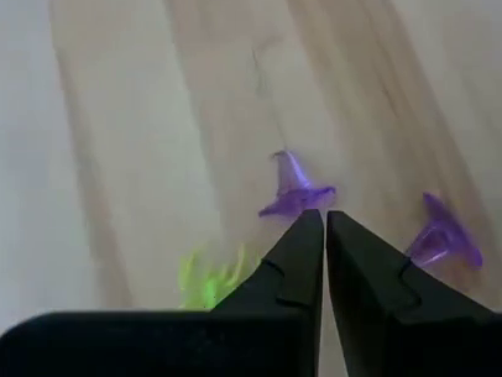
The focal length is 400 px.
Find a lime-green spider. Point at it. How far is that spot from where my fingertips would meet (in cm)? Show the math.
Where the fingertips would meet: at (325, 228), depth ≈ 11.0 cm
Lime-green spider: at (208, 284), depth ≈ 12.5 cm
Forward = object depth − fingertip depth = 12.5 − 11.0 = 1.5 cm
Right of the fingertips ≈ -3.5 cm
Down from the fingertips ≈ 2.0 cm
Straight-line distance = √(forward² + right² + down²) = √(1.5² + (-3.5)² + 2.0²) = 4.3 cm
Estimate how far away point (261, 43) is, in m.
0.142
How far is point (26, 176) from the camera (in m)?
0.143
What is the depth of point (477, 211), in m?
0.119
